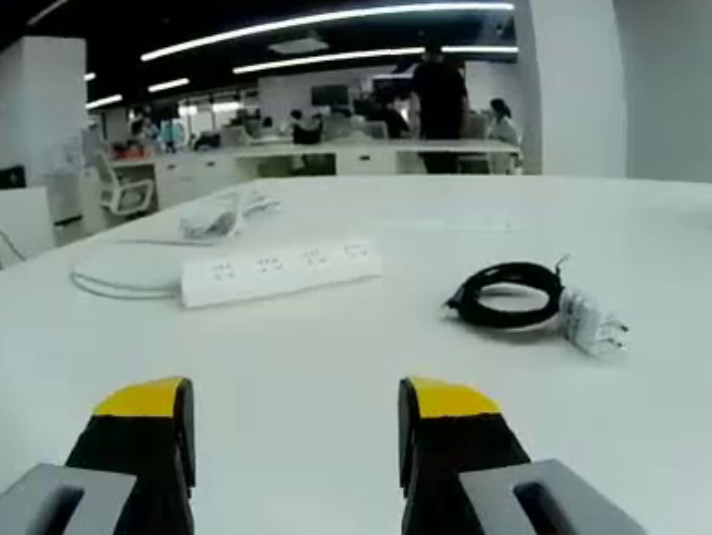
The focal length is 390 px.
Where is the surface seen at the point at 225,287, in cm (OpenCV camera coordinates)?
(-11.9, 2.0, 34.3)

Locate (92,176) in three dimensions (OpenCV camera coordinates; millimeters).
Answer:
(-2511, -821, 2999)

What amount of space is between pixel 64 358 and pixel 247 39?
17.049 ft

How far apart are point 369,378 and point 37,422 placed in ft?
0.72

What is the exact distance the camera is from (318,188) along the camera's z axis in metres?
0.96

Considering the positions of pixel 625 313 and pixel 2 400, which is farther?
pixel 625 313

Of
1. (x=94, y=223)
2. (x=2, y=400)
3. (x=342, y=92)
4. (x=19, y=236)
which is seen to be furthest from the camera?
(x=342, y=92)

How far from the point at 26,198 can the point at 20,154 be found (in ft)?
9.18

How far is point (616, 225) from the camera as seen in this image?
536 mm

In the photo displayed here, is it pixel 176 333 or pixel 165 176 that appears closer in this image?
pixel 176 333

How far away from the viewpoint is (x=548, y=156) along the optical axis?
237.7cm

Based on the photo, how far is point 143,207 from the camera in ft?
9.62

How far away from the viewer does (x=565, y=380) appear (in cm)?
22.2

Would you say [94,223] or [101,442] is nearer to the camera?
[101,442]

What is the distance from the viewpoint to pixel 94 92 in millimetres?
4207

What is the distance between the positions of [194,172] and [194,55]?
2.81 metres

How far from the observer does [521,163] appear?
9.254 ft

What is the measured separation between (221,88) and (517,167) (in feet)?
12.78

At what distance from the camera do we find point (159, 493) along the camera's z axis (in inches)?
2.35

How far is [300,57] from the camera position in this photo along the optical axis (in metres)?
4.59

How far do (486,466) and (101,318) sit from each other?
0.36 m

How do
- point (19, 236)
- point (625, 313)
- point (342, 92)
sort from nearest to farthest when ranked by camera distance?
point (625, 313), point (19, 236), point (342, 92)

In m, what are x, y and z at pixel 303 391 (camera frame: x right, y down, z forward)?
(-0.031, 0.079, 0.234)
